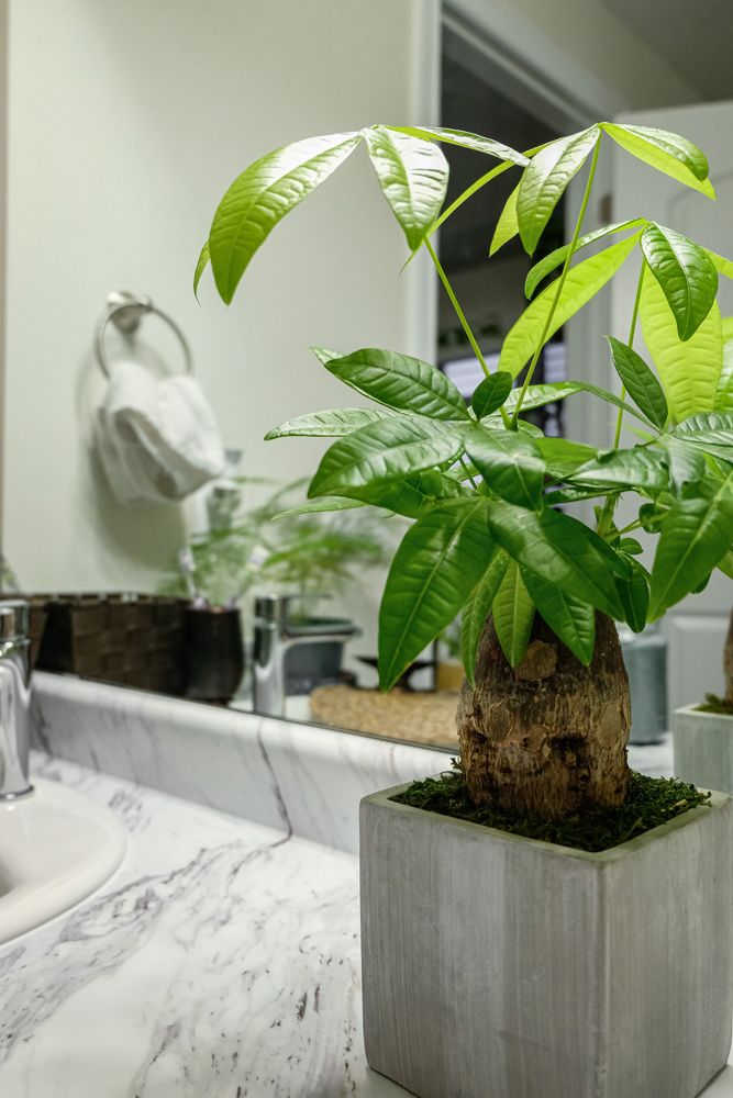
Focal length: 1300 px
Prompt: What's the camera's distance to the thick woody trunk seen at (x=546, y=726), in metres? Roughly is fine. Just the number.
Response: 0.52

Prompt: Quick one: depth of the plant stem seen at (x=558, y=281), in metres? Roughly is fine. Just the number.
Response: 0.53

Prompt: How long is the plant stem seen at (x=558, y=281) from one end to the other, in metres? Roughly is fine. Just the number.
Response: 0.12

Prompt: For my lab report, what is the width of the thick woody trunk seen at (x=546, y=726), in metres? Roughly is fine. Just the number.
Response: 0.07

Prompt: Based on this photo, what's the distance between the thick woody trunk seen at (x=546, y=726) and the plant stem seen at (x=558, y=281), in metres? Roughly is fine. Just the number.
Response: 0.18

